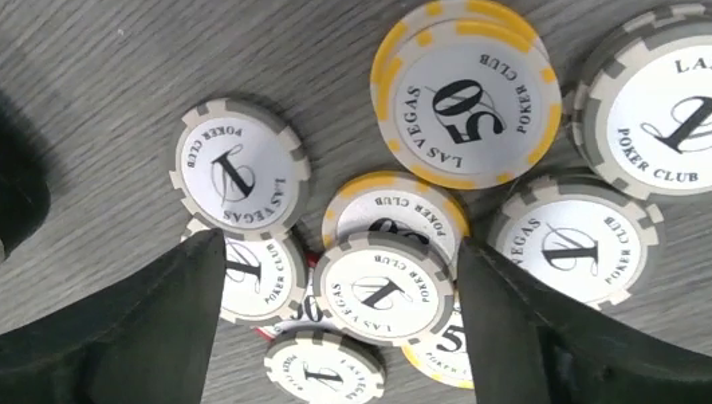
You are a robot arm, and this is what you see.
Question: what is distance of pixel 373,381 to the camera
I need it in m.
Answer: The estimated depth of pixel 373,381 from the camera is 0.185 metres.

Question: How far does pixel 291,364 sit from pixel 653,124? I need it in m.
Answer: Measured in 3D, the distance from pixel 653,124 to pixel 291,364 is 0.128 metres.

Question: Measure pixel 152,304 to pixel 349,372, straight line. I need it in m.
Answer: Pixel 152,304 and pixel 349,372 sit about 0.100 metres from each other.

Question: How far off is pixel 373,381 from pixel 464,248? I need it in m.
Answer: The estimated distance from pixel 373,381 to pixel 464,248 is 0.067 metres.

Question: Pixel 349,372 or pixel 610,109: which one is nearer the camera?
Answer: Looking at pixel 349,372 and pixel 610,109, the camera sits closer to pixel 610,109.

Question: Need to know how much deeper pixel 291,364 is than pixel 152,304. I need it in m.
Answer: Along the viewing axis, pixel 291,364 lies beyond pixel 152,304 by 0.090 metres.

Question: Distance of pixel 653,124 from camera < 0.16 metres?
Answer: yep

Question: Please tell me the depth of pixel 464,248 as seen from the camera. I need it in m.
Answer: The distance from the camera to pixel 464,248 is 0.141 metres.

